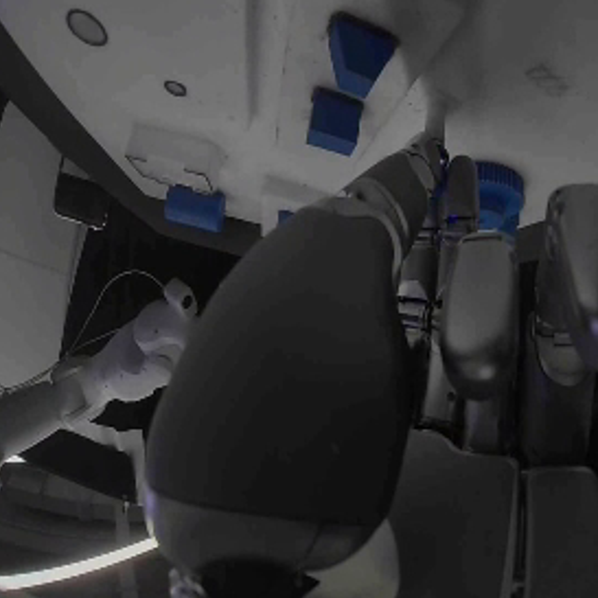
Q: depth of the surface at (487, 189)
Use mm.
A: 143 millimeters
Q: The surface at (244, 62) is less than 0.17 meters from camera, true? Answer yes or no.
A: yes
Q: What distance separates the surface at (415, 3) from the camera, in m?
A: 0.064 meters
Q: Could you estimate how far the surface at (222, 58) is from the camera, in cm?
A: 10.7 centimeters
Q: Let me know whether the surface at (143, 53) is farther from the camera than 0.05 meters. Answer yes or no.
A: yes
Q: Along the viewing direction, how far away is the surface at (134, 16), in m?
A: 0.090 meters
